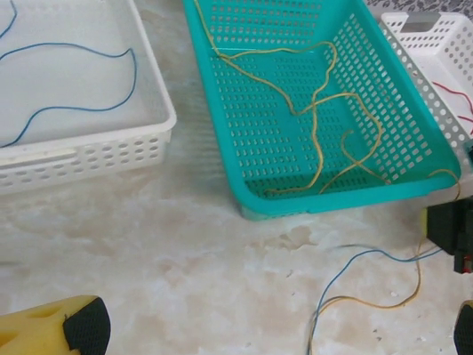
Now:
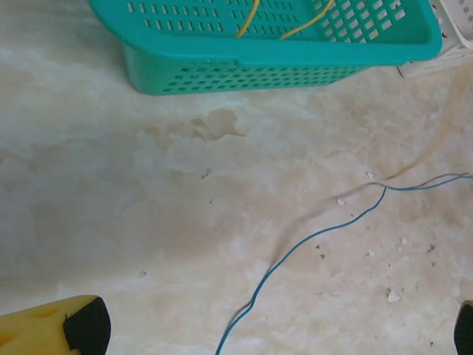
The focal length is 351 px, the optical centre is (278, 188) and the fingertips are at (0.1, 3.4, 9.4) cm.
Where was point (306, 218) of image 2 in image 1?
[365, 307]
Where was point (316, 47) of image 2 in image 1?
[360, 193]
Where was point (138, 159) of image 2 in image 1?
[245, 264]
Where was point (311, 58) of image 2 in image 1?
[358, 201]
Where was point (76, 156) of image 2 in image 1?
[209, 263]
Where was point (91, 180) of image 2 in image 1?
[218, 278]
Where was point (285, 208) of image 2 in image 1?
[348, 299]
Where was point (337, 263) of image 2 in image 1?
[392, 345]
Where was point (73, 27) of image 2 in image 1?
[208, 180]
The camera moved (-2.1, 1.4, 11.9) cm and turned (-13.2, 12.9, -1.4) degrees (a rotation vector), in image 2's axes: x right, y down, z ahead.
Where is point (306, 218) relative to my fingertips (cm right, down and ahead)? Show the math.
Same point in image 1: (365, 307)
Lens distortion: small
With the camera's turn undone = (365, 307) rotated by (13.2, -12.9, 1.4) degrees = (280, 221)
Disparity in x = 280 - 306 = -26 px
Pixels from centre = 280 - 278 = 2 px
Depth = (focal length × move right - pixels from centre × move ahead) / disparity = (351 × (-2.1) - 2 × 11.9) / (-26) = (-737.1 - 23.8) / (-26) = -760.9 / (-26) = 29.3 cm
Right of the camera = (x - centre x) × depth / focal length = (306 - 278) × 29.3 / 351 = 2.3 cm
Down from the camera = (y - centre y) × depth / focal length = (218 - 188) × 29.3 / 351 = 2.5 cm
From the fingertips = (right, down, depth) - fingertips = (2.3, 2.5, 29.3) - (0.1, 3.4, 9.4) = (2.2, -0.9, 19.9) cm
Is that point where the fingertips would close? no
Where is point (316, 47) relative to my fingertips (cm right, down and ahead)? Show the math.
Same point in image 1: (360, 193)
Lens distortion: small
With the camera's turn undone = (360, 193) rotated by (13.2, -12.9, 1.4) degrees = (281, 113)
Disparity in y = 113 - 47 = 66 px
Pixels from centre = 113 - 188 = -75 px
Depth = (focal length × move down - pixels from centre × move ahead) / disparity = (351 × 1.4 - (-75) × 11.9) / 66 = (491.4 - (-892.5)) / 66 = 1383.9 / 66 = 21.0 cm
Right of the camera = (x - centre x) × depth / focal length = (316 - 278) × 21.0 / 351 = 2.3 cm
Down from the camera = (y - centre y) × depth / focal length = (47 - 188) × 21.0 / 351 = -8.4 cm
From the fingertips = (right, down, depth) - fingertips = (2.3, -8.4, 21.0) - (0.1, 3.4, 9.4) = (2.2, -11.8, 11.6) cm
Is that point where the fingertips would close? no
